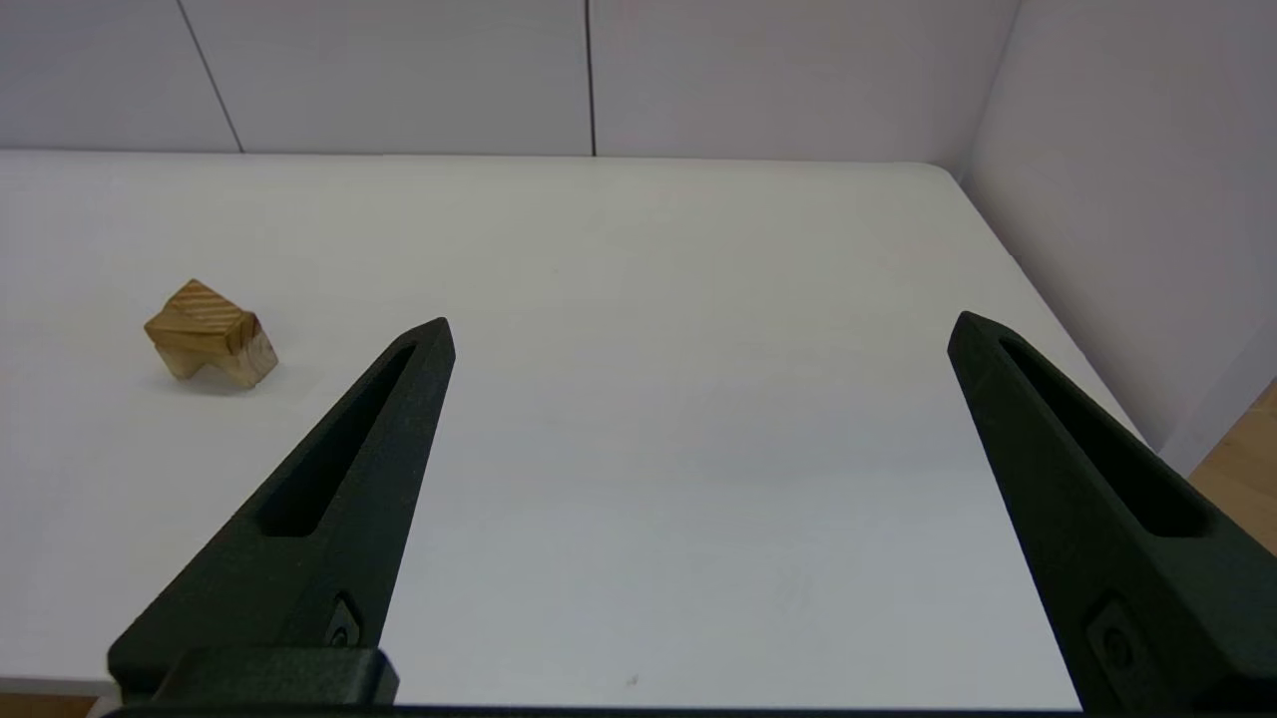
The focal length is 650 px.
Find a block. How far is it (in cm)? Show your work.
Pixel: (202, 330)
Opposite edges: (169, 299), (255, 385)
Apparent size = √((255 - 169)² + (385 - 299)²) = 122 px
True size ≈ 7.7 cm
Depth = focal length × true size / apparent size = 650 × 7.7 / 122 = 41.0 cm
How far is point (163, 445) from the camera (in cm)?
37.5
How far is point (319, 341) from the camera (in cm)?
45.4
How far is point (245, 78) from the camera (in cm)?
64.7
